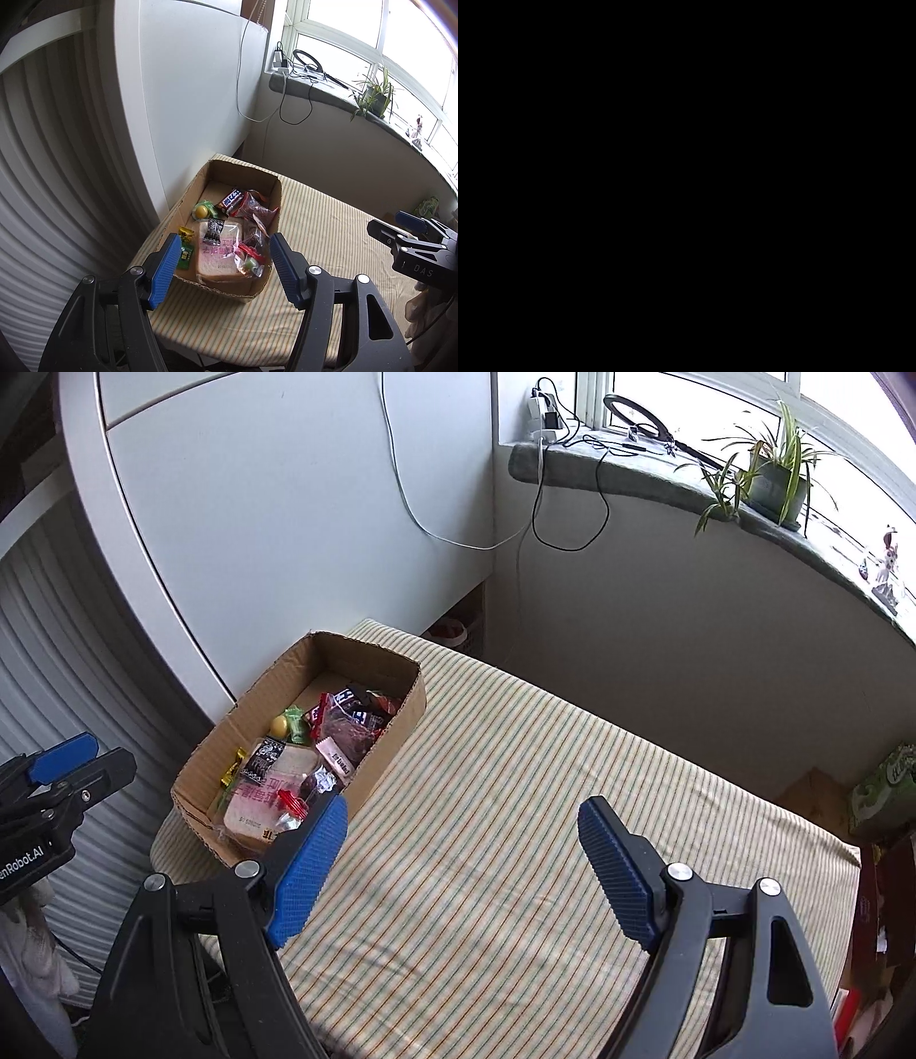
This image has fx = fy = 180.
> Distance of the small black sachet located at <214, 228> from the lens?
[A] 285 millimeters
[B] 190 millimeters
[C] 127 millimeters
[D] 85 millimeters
[A]
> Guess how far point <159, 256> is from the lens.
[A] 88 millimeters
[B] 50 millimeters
[A]
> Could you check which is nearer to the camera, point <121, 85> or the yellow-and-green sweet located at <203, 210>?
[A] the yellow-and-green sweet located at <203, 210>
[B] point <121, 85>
[B]
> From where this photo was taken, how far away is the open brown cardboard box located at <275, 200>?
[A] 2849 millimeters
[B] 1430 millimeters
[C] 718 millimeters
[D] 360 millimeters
[D]
